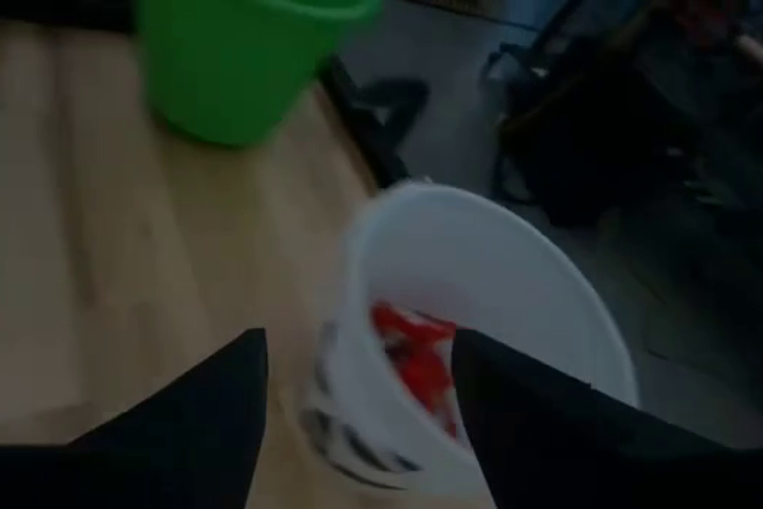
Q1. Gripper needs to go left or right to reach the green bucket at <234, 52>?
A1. left

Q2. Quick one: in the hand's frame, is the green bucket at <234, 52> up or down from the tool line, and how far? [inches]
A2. 3.0 in up

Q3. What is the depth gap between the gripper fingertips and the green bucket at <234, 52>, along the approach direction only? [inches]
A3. 8.3 in

